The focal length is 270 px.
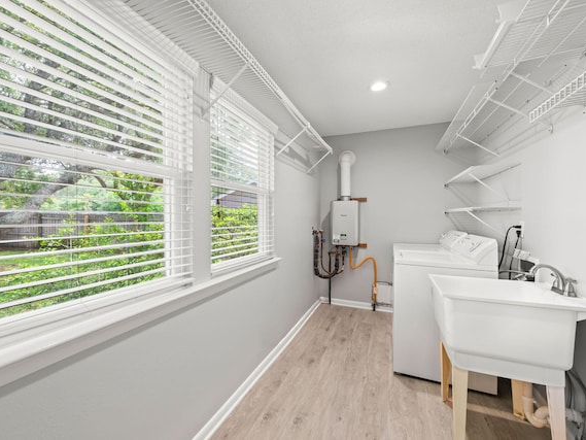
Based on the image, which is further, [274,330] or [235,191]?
[274,330]

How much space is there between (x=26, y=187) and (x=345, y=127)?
3.29 m

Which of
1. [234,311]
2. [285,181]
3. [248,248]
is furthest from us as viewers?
[285,181]

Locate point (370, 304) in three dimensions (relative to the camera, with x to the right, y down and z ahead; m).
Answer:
(1.06, 1.18, 3.81)

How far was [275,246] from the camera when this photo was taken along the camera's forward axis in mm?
2525

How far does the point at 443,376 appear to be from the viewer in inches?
76.9

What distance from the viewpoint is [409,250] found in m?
2.78

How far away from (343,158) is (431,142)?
1.09 m

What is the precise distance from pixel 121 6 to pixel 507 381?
133 inches

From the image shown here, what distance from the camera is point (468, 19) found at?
156 cm

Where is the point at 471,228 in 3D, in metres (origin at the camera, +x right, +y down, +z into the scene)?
(2.13, 0.10, 3.36)

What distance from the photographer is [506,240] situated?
8.08 ft

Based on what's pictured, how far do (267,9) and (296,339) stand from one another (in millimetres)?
2770

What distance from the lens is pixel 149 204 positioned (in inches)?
48.3

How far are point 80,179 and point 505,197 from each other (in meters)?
3.15

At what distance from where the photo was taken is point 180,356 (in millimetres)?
1354

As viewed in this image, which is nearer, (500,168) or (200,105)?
(200,105)

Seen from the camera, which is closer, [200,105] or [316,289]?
[200,105]

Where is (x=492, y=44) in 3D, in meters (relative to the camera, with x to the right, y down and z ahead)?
(0.85, -0.75, 1.20)

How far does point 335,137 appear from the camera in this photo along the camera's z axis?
3923 mm

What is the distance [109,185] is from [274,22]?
1273mm

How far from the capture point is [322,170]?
4.00 m

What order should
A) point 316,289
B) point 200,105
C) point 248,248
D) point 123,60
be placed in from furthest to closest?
1. point 316,289
2. point 248,248
3. point 200,105
4. point 123,60
